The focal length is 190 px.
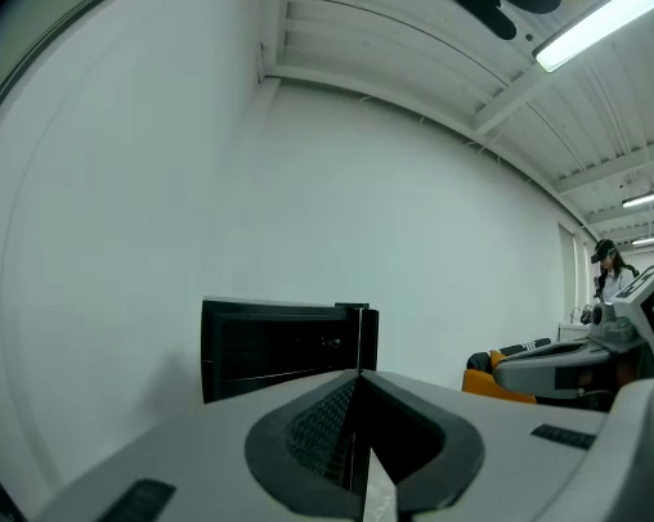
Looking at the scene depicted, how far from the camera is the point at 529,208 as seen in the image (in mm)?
1579

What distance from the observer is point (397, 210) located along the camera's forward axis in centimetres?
127.2

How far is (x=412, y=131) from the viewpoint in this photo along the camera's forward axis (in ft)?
4.665

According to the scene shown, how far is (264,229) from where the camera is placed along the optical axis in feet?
3.682

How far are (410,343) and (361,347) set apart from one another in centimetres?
87.6

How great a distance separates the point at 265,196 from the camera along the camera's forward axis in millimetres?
1154

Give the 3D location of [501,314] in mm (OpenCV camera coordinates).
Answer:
(1544, 468, 1286)

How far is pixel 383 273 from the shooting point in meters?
1.187

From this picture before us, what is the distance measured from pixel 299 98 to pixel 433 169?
1.224 metres

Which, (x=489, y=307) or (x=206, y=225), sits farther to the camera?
(x=489, y=307)

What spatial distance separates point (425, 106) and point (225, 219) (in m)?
1.772

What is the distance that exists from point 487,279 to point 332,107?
1916 mm

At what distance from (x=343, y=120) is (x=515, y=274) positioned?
2113 millimetres

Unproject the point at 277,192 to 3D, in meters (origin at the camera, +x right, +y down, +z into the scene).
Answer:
(-0.309, -0.424, 1.169)

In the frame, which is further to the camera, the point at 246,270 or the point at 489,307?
the point at 489,307

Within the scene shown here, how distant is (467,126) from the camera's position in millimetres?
1344

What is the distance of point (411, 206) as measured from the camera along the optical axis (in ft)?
4.250

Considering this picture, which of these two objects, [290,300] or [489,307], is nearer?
[290,300]

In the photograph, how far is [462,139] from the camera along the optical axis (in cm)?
152.5

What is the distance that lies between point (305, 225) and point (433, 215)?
3.089 ft

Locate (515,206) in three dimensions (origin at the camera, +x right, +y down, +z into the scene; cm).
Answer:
(203.9, -64.6, 152.4)
